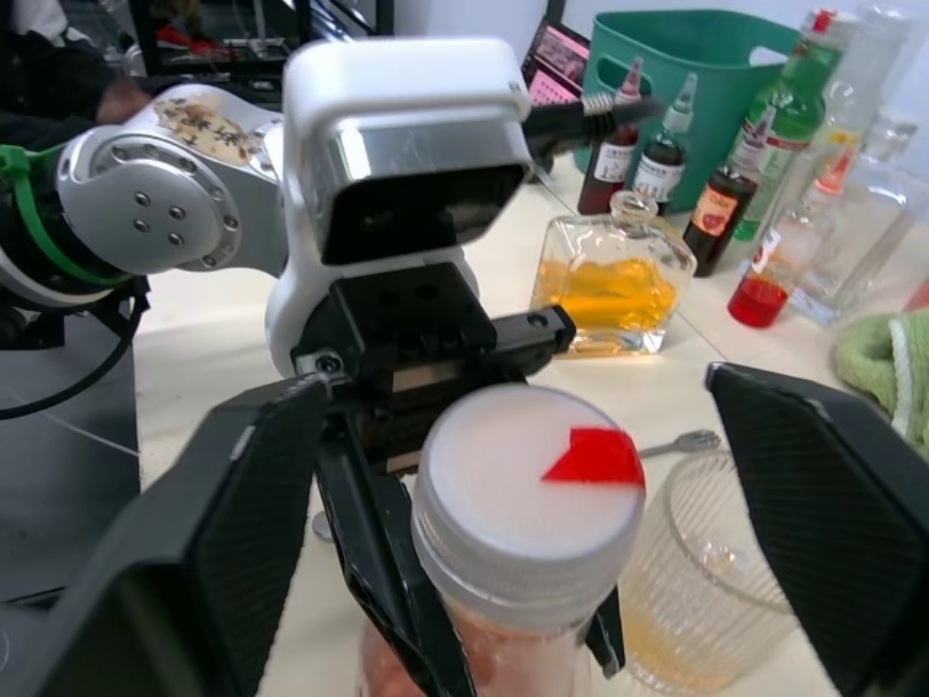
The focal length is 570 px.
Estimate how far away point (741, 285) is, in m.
0.46
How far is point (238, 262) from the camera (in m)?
0.23
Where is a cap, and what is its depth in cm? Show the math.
Location: (530, 492)
Endpoints: (494, 623), (557, 391)
Apparent size = sqrt((557 - 494)**2 + (623 - 391)**2) = 240 px
True size ~ 4.1 cm
Depth = focal length * true size / apparent size = 570 * 4.1 / 240 = 9.7 cm
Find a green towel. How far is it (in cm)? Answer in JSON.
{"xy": [881, 352], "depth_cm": 40.6}
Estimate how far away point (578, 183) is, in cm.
60.9
